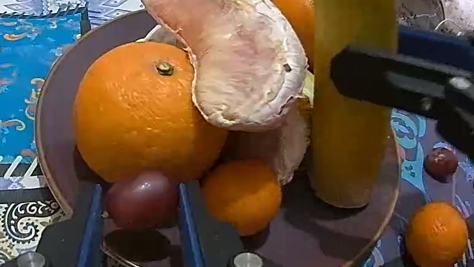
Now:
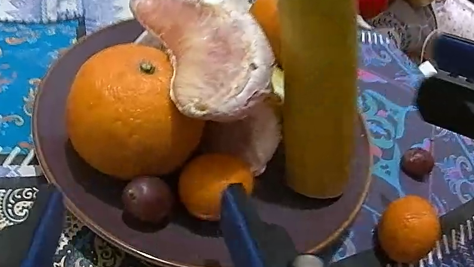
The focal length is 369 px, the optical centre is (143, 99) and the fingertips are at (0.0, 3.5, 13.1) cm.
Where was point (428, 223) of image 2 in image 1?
[457, 228]
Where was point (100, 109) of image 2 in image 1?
[112, 116]
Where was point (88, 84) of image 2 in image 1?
[98, 86]
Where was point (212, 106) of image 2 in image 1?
[242, 115]
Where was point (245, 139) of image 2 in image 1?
[274, 147]
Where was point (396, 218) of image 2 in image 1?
[425, 225]
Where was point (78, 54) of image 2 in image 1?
[84, 51]
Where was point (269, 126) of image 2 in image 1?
[297, 131]
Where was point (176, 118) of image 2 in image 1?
[199, 126]
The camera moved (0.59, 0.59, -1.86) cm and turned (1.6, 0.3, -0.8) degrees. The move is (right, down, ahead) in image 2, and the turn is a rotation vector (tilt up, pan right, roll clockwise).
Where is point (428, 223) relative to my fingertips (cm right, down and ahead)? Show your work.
Match in image 1: (457, 228)
Lens distortion: too large to triangulate
Depth ≈ 13.7 cm
Right of the camera ≈ 14.4 cm
Down from the camera ≈ 6.3 cm
From the fingertips = (right, down, depth) - fingertips = (14.4, 6.3, 13.7) - (0.0, 3.5, 13.1) = (14.4, 2.8, 0.6) cm
Between the fingers? no
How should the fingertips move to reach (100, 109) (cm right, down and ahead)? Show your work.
Match in image 1: (112, 116)
Lens distortion: small
With the camera's turn undone = (112, 116) rotated by (-1.6, -0.3, 0.8) degrees = (110, 126)
Disparity in y = 126 - 109 = 17 px
Pixels from centre = 126 - 99 = 27 px
Depth = (focal length * move down - pixels from centre * move ahead) / disparity = (369 * 0.59 - 27 * (-1.86)) / 17 = (217.71 - (-50.22)) / 17 = 267.93 / 17 = 15.8 cm
Right of the camera = (x - centre x) * depth / focal length = (100 - 143) * 15.8 / 369 = -1.8 cm
Down from the camera = (y - centre y) * depth / focal length = (109 - 99) * 15.8 / 369 = 0.4 cm
From the fingertips = (right, down, depth) - fingertips = (-1.8, 0.4, 15.8) - (0.0, 3.5, 13.1) = (-1.8, -3.1, 2.7) cm
Between the fingers? no
